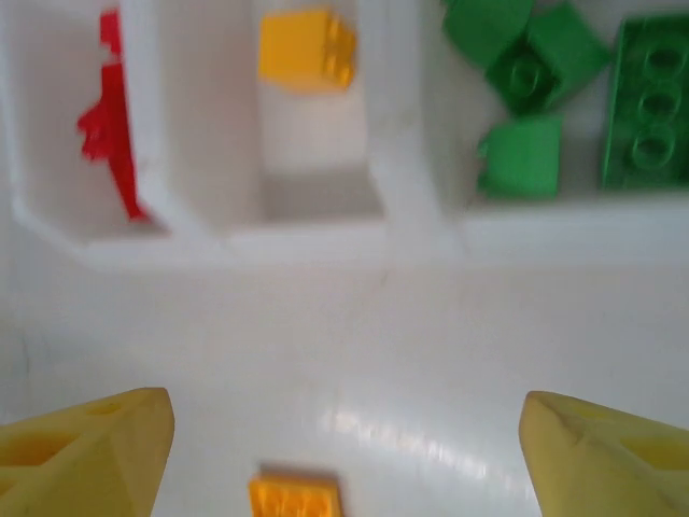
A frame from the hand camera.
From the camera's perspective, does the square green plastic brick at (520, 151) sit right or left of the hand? Right.
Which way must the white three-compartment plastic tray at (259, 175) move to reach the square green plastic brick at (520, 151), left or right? Right.
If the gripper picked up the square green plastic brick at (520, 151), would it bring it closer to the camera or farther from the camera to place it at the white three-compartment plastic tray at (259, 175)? Farther.
